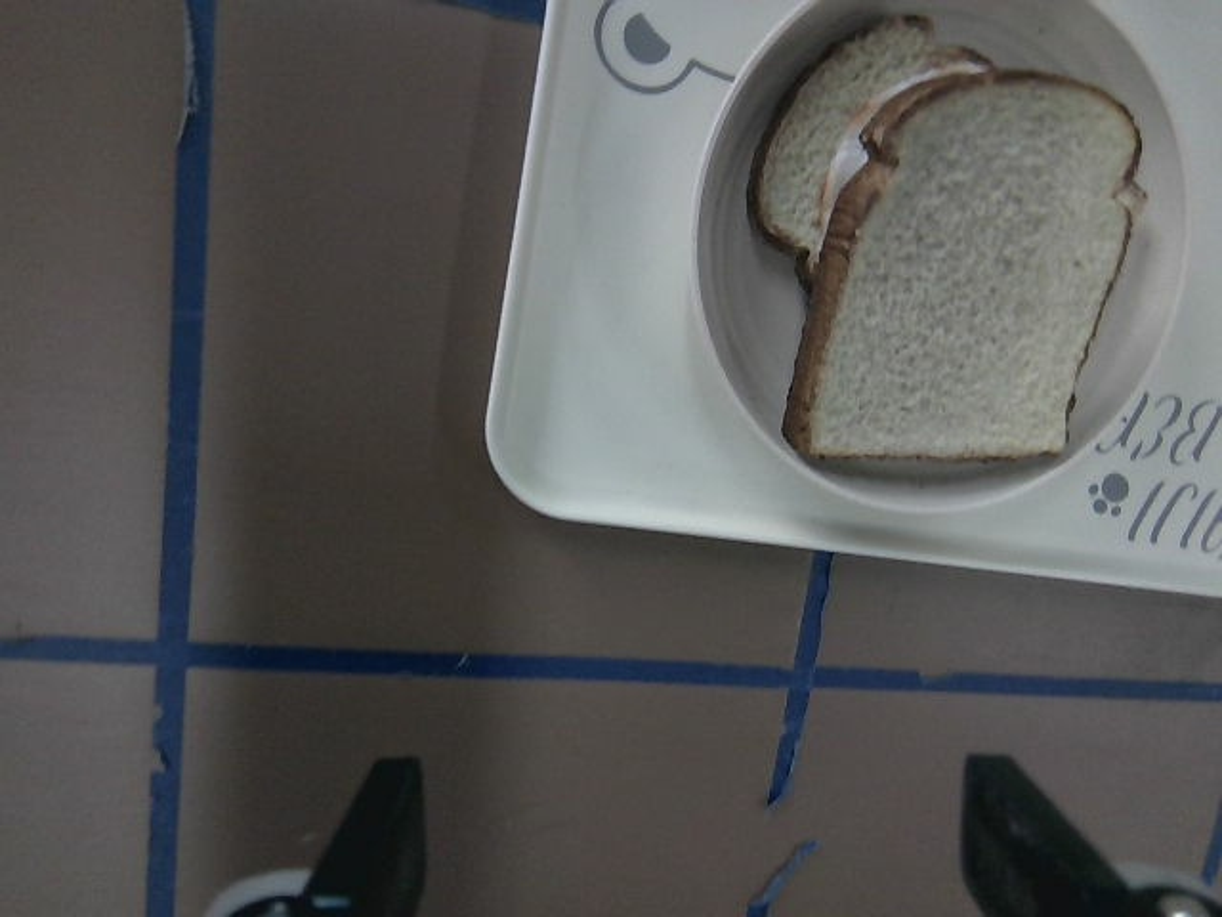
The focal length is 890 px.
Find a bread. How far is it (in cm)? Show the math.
Location: (974, 253)
Endpoints: (912, 457), (1024, 74)
Size in the image = √((1024 - 912)² + (457 - 74)²) = 399 px
Real size ≈ 13.1 cm
Depth = focal length × real size / size in the image = 890 × 13.1 / 399 = 29.2 cm
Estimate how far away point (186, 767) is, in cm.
32.0
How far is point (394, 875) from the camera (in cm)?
12.8
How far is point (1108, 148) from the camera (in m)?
0.288
